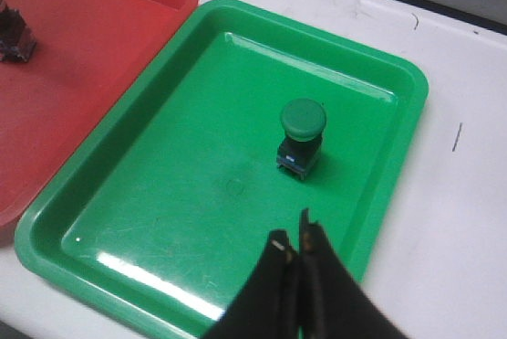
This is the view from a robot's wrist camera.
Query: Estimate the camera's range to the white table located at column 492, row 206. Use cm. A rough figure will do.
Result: Roughly 41 cm.
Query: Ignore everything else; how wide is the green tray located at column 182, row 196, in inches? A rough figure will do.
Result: Looks like 10 in.
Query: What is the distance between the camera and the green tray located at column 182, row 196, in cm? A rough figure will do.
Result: Looks like 39 cm.
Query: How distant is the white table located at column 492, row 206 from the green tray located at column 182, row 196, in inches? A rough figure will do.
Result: Around 11 in, point to point.
